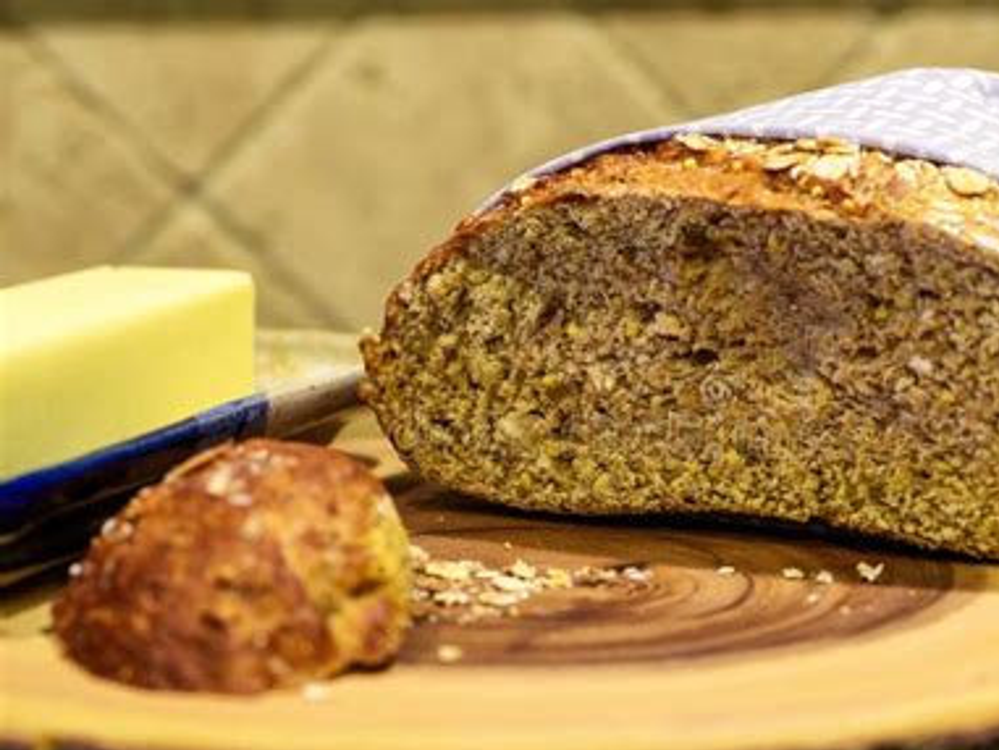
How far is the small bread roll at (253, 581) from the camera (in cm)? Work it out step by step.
Edge pixels: (58, 592), (412, 592)
Real size ≈ 5.8 cm
Size in the image = 412 - 58 = 354 px
Focal length ≈ 3580 px
Distance = focal length × real size / size in the image = 3580 × 5.8 / 354 = 58.7 cm
